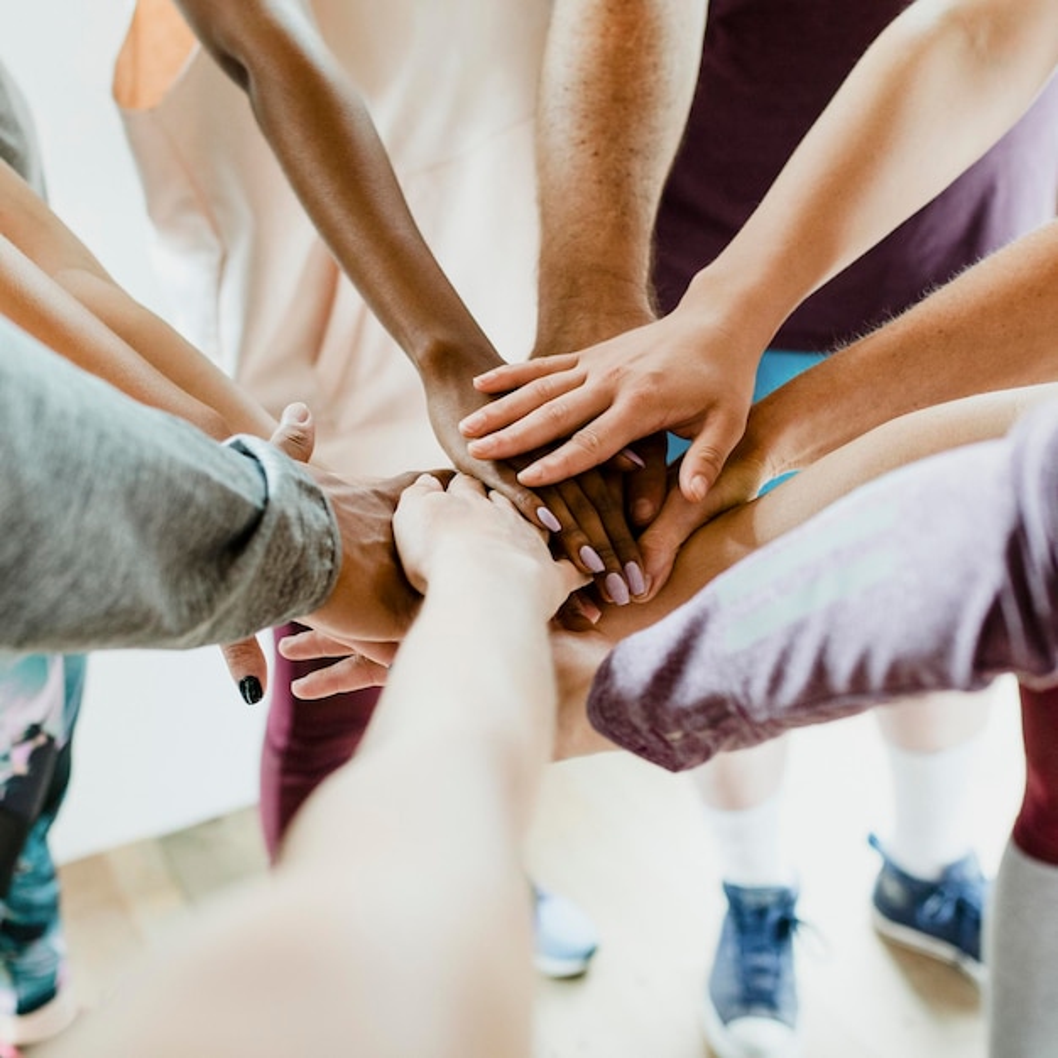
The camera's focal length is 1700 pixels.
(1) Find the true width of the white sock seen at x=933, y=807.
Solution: 0.4ft
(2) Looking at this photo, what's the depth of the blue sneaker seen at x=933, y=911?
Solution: 7.2ft
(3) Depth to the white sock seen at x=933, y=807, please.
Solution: 7.1ft
